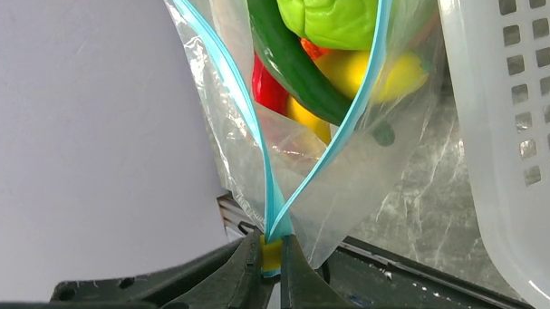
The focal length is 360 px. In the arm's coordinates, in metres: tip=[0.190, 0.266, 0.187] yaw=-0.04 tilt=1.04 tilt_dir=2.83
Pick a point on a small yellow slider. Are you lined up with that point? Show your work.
Small yellow slider: at (271, 253)
Where the gripper would land if it went straight down: (518, 141)
Gap right in the image ≈ 0.008 m (measured in the arm's xy plane; from this camera angle, the point appears left of the landing spot)
Gap up in the image ≈ 0.003 m
Image right, in the arm's axes = (cos(yaw), sin(yaw)) = (cos(-0.04), sin(-0.04)) = (0.999, -0.040)
Image up, in the arm's axes = (-sin(yaw), cos(yaw)) = (0.040, 0.999)
Move = gap right · image right + gap up · image up = 0.008 · (0.999, -0.040) + 0.003 · (0.040, 0.999) = (0.008, 0.003) m
New position = tip + move = (0.190, 0.266) + (0.008, 0.003) = (0.198, 0.269) m
Distance to move = √(0.008² + 0.003²) = 0.009 m
Lined up (within 0.02 m)? 0.009 < 0.02, so yes
